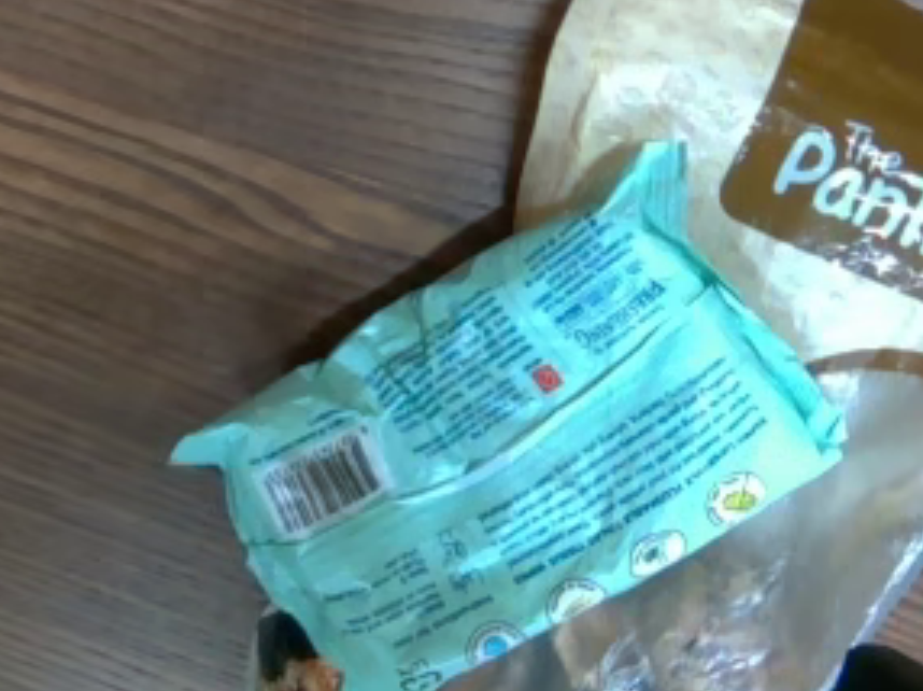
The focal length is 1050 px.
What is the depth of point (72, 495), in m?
0.276
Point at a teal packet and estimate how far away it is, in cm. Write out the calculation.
Position in the image: (559, 414)
Opposite edges: (271, 596), (741, 307)
Size in pixels = √((741 - 271)² + (596 - 307)²) = 552 px
True size ≈ 11.5 cm
Depth = focal length · true size / size in pixels = 1050 · 11.5 / 552 = 21.9 cm
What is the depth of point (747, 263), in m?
0.219
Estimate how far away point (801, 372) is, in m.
0.206
